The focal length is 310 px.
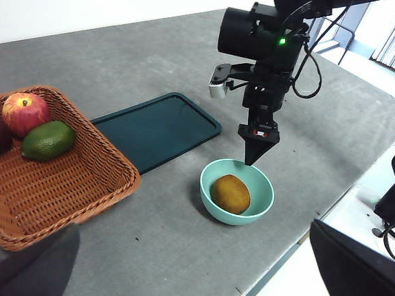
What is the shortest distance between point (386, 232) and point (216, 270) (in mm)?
317

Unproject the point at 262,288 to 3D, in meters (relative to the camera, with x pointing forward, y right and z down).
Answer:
(0.434, 0.090, 0.196)

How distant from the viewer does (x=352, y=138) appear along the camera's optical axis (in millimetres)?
747

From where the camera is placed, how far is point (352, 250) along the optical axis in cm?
9.4

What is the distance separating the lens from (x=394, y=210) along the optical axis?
1.781 feet

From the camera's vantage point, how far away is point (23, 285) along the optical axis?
8.8cm

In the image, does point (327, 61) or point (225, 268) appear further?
point (327, 61)

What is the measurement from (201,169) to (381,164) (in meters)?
0.410

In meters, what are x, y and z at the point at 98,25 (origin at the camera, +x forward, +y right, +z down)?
(0.915, -0.286, -0.354)

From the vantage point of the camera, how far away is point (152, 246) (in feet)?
1.467

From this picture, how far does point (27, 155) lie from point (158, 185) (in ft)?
0.684

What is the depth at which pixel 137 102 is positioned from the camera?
2.272ft

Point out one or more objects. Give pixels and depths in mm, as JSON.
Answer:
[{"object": "dark teal plate", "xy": [156, 131], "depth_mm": 628}]

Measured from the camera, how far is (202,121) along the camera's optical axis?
0.680 m

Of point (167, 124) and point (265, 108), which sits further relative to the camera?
point (167, 124)

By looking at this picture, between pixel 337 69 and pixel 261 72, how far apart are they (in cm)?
69.3

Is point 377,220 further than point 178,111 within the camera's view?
No

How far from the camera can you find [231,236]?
48.6cm
